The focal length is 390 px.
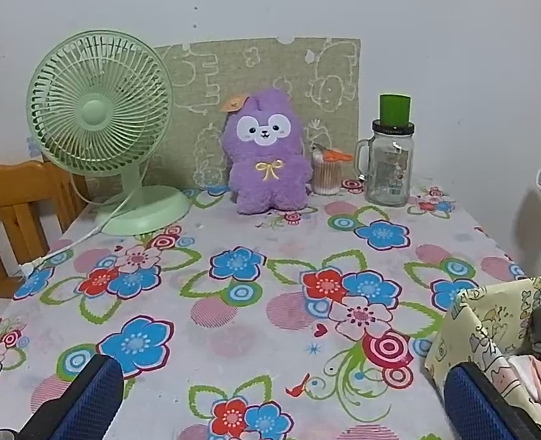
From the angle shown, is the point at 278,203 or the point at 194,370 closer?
the point at 194,370

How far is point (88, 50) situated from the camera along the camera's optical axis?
0.442m

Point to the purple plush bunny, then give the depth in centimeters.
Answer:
(268,154), 62.3 centimeters

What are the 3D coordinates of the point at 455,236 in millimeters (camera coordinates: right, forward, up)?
(281, 544, -22)

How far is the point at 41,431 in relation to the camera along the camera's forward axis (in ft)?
0.222

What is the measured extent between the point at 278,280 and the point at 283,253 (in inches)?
2.46

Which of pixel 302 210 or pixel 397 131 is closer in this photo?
pixel 397 131

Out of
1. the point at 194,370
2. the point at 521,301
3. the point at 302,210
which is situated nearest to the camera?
the point at 521,301

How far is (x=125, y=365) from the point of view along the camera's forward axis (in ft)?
1.136

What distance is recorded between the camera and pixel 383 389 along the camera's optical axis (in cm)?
30.8

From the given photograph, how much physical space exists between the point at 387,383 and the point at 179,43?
2.087 ft

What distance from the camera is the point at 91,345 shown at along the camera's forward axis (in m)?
0.373

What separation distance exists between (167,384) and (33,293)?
273mm

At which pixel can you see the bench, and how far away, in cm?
(278,343), 37.0 cm

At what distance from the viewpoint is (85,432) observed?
80 mm

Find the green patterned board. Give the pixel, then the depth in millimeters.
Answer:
(328,72), 685 millimeters

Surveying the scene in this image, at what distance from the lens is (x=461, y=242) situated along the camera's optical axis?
52.7cm

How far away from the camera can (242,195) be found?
63.2 centimetres

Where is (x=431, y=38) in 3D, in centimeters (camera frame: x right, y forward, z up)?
(30.9, 65.5, 36.1)

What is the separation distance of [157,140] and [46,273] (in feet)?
0.843
